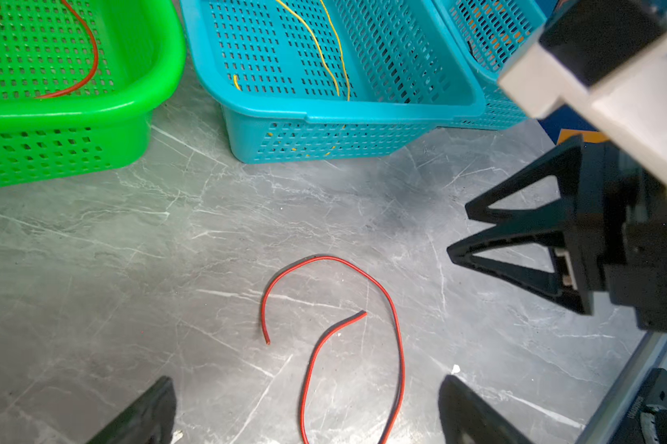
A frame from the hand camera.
- Please say distance from gripper finger tip until the teal basket at pixel (236, 34). [inches] Number only.
= 15
- Please say distance from gripper finger tip until the green basket at pixel (66, 123). [inches] Number only.
= 6
